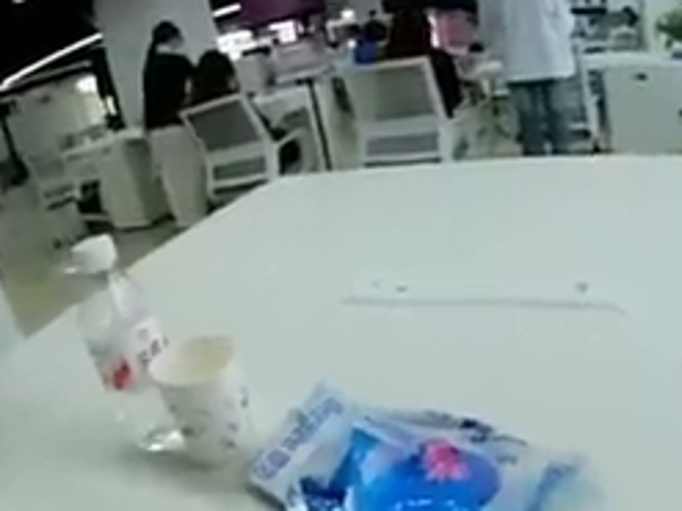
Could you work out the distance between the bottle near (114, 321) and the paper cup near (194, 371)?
About 0.071 metres.

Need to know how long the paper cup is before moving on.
About 0.098 metres.

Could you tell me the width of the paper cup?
About 0.058 metres.

